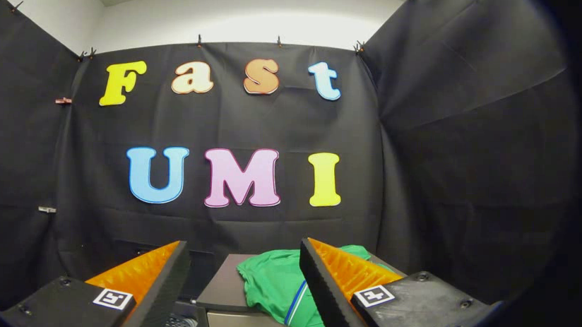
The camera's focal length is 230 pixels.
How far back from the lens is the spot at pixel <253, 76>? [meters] 1.173 meters
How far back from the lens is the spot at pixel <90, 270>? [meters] 0.728 meters
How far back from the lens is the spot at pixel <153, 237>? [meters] 0.880 meters
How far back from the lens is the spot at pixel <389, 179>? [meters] 1.137 meters
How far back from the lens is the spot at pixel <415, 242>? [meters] 0.911 meters
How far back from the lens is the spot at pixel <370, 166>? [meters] 1.196 meters
